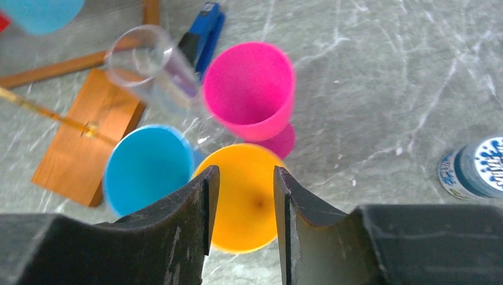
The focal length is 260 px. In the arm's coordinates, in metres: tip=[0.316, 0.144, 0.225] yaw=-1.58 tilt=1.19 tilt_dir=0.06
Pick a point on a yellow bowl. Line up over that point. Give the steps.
Yellow bowl: pixel (243, 167)
Going straight down, the gripper lands at: (279, 203)
Error right in the picture: about -0.020 m
Error up in the picture: about 0.022 m
Picture right, in the arm's axes = (cos(yaw), sin(yaw)) = (cos(-1.58), sin(-1.58)) = (-0.009, -1.000)
Picture up, in the arm's axes = (-sin(yaw), cos(yaw)) = (1.000, -0.009)
Move = error right * picture right + error up * picture up = -0.020 * (-0.009, -1.000) + 0.022 * (1.000, -0.009) = (0.022, 0.020) m
New position = tip + move = (0.316, 0.144) + (0.022, 0.020) = (0.338, 0.164) m
Length of the move = sqrt(0.022^2 + 0.020^2) = 0.030 m
Lined up already (within 0.02 m)? 0.030 >= 0.02, so no
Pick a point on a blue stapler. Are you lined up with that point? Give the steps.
Blue stapler: pixel (200, 38)
Going straight down, the gripper lands at: (279, 203)
Error right in the picture: about -0.109 m
Error up in the picture: about 0.242 m
Picture right, in the arm's axes = (cos(yaw), sin(yaw)) = (cos(-1.58), sin(-1.58)) = (-0.009, -1.000)
Picture up, in the arm's axes = (-sin(yaw), cos(yaw)) = (1.000, -0.009)
Move = error right * picture right + error up * picture up = -0.109 * (-0.009, -1.000) + 0.242 * (1.000, -0.009) = (0.243, 0.107) m
New position = tip + move = (0.316, 0.144) + (0.243, 0.107) = (0.559, 0.251) m
Length of the move = sqrt(0.243^2 + 0.107^2) = 0.266 m
Lined up (within 0.02 m)? 0.266 >= 0.02, so no
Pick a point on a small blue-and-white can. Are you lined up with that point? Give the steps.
Small blue-and-white can: pixel (470, 167)
Going straight down, the gripper lands at: (279, 203)
Error right in the picture: about 0.209 m
Error up in the picture: about 0.028 m
Picture right, in the arm's axes = (cos(yaw), sin(yaw)) = (cos(-1.58), sin(-1.58)) = (-0.009, -1.000)
Picture up, in the arm's axes = (-sin(yaw), cos(yaw)) = (1.000, -0.009)
Move = error right * picture right + error up * picture up = 0.209 * (-0.009, -1.000) + 0.028 * (1.000, -0.009) = (0.026, -0.209) m
New position = tip + move = (0.316, 0.144) + (0.026, -0.209) = (0.342, -0.065) m
Length of the move = sqrt(0.026^2 + (-0.209)^2) = 0.211 m
Lined up (within 0.02 m)? 0.211 >= 0.02, so no
